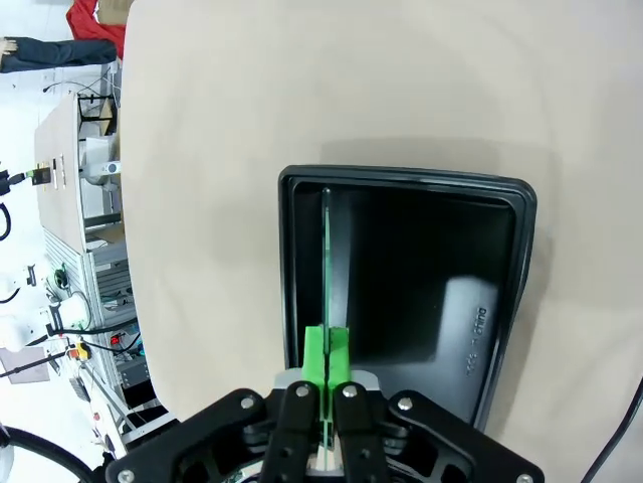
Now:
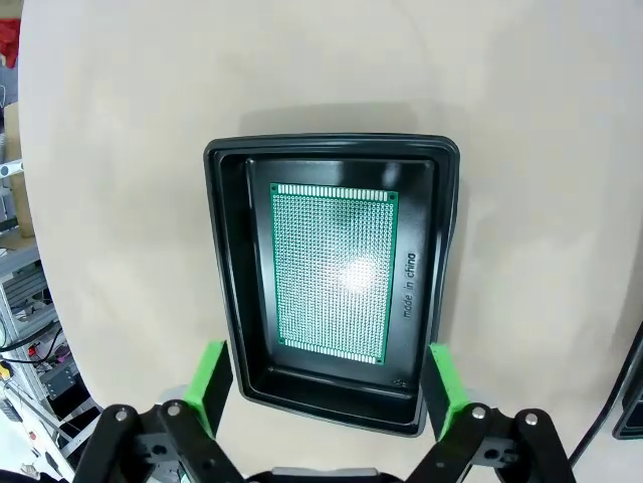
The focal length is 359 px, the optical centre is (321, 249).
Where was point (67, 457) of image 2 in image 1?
[126, 443]
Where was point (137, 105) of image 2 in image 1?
[226, 123]
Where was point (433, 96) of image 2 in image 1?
[518, 133]
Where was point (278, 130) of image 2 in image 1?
[358, 161]
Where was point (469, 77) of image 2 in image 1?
[558, 114]
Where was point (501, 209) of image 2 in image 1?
[585, 268]
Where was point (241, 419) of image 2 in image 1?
hidden
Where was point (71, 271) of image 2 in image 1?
[154, 273]
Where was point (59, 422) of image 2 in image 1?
[128, 410]
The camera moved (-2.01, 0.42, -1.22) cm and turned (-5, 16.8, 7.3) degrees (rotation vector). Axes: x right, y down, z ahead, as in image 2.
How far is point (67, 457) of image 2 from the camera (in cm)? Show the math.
In image 1: (126, 443)
Lens distortion: too large to triangulate
Estimated depth ≈ 118.3 cm
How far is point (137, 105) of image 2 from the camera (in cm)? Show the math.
In image 1: (226, 123)
Lens distortion: too large to triangulate
Estimated depth ≈ 23.8 cm
